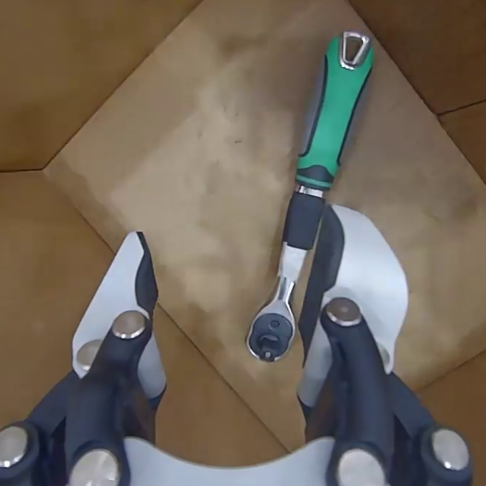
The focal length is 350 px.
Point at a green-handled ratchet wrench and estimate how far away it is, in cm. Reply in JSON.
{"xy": [349, 57], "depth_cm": 18.6}
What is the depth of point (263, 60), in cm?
21.9
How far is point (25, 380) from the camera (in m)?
0.149
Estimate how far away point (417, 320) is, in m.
0.240
